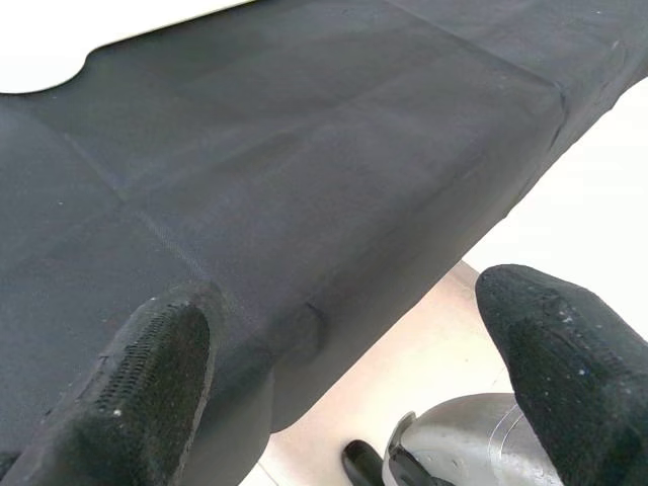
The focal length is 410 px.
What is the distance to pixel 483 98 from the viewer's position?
241mm

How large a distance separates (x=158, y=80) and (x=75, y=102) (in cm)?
3.8

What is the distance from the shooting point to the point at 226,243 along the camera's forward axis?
0.156 meters

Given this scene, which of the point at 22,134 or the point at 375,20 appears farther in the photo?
the point at 375,20

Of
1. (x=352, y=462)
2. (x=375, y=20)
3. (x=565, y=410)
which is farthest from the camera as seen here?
(x=352, y=462)

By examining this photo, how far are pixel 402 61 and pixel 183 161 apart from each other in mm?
154

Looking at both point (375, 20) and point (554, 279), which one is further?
point (375, 20)

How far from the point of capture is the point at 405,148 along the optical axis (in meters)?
0.207

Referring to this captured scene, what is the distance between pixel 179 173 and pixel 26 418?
0.325ft

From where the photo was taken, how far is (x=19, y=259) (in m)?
0.136

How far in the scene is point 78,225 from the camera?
0.147 meters

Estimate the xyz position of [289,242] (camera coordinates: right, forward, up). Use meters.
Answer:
(-0.014, 0.162, 0.000)

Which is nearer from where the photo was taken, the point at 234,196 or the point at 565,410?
the point at 565,410

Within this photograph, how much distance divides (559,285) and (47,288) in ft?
0.473

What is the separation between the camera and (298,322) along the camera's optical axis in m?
0.146

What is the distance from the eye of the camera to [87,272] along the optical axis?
0.137 metres

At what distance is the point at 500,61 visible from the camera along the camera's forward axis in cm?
26.7

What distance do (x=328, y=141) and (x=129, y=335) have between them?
0.491 ft

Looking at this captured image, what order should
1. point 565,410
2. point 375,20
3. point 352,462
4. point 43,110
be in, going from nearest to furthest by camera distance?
point 565,410 < point 43,110 < point 375,20 < point 352,462

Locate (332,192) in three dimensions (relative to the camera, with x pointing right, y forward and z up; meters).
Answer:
(0.003, 0.182, 0.022)

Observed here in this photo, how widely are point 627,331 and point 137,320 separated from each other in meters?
0.083

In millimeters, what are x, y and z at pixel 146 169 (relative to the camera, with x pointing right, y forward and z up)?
(-73, 167, 30)

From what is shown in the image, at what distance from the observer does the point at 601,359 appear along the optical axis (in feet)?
0.204
